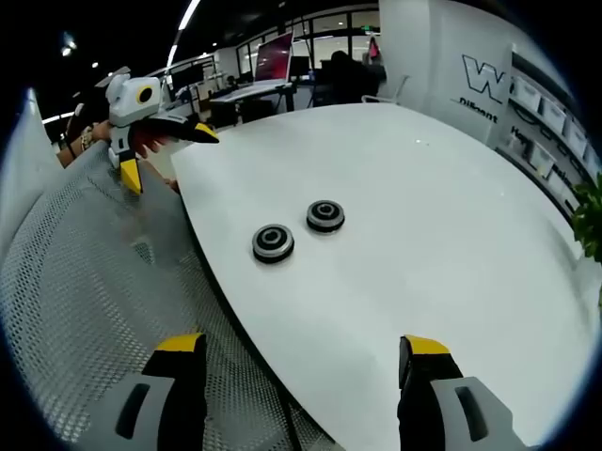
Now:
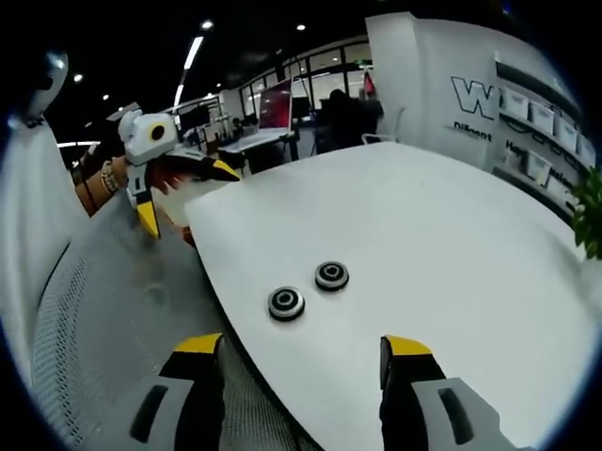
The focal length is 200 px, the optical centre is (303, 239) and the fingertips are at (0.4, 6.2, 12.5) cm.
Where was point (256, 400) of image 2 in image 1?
[239, 359]
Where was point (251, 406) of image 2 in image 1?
[234, 366]
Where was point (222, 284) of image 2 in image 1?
[204, 226]
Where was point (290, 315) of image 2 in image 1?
[276, 255]
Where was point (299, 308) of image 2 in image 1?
[287, 247]
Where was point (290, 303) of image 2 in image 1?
[277, 242]
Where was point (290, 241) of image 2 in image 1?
[280, 181]
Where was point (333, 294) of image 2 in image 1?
[326, 235]
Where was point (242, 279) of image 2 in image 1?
[225, 220]
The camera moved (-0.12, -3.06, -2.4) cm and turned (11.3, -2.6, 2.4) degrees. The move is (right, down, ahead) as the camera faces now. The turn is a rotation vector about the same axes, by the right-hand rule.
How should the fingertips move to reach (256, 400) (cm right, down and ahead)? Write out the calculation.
In image 1: (239, 359)
Lens distortion: too large to triangulate
Depth ≈ 14.4 cm
Right of the camera ≈ -4.7 cm
Down from the camera ≈ 15.8 cm
Offset = (right, down, depth) − fingertips = (-4.7, 15.8, 14.4) − (0.4, 6.2, 12.5) = (-5.1, 9.6, 1.9) cm
Between the fingers? no
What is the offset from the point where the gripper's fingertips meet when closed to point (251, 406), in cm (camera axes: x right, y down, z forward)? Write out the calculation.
In image 1: (234, 366)
Lens distortion: too large to triangulate
Depth ≈ 13.2 cm
Right of the camera ≈ -4.8 cm
Down from the camera ≈ 15.5 cm
Offset = (right, down, depth) − fingertips = (-4.8, 15.5, 13.2) − (0.4, 6.2, 12.5) = (-5.2, 9.3, 0.7) cm
Between the fingers? no
